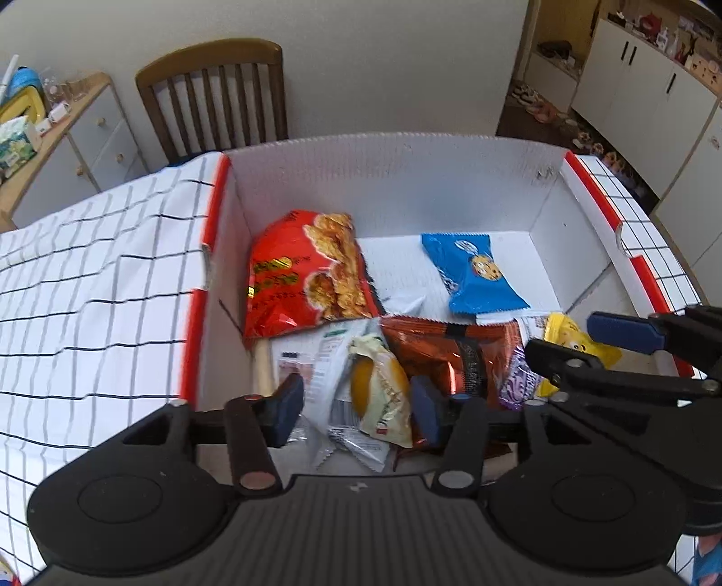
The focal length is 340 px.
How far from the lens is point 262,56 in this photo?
662 millimetres

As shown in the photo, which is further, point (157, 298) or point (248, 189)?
point (157, 298)

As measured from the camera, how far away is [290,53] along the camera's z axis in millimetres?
764

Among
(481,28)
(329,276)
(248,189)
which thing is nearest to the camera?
(329,276)

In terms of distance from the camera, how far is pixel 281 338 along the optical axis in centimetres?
25.4

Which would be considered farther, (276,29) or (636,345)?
(276,29)

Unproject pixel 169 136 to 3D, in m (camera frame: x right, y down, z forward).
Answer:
(-0.595, -0.521, 0.860)

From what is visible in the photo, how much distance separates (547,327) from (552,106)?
105.19 inches

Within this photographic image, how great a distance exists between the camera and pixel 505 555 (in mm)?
38

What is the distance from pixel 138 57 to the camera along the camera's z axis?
0.615m

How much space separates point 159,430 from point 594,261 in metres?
0.291

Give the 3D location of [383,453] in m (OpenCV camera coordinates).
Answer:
(0.015, 0.088, 0.179)

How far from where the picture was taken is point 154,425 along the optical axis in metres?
0.078

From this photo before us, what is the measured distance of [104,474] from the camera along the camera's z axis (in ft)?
0.161

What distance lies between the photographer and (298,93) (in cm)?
88.3

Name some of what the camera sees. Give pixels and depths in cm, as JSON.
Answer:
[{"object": "red cracker bag", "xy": [307, 270], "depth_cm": 21.7}, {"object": "checked cloth", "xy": [90, 280], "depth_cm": 28.2}, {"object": "yellow egg-cake packet", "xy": [384, 397], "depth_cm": 17.7}, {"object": "open red cardboard box", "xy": [397, 180], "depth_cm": 25.4}]

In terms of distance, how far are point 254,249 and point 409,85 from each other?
3.237ft

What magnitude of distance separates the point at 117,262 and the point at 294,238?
208 millimetres
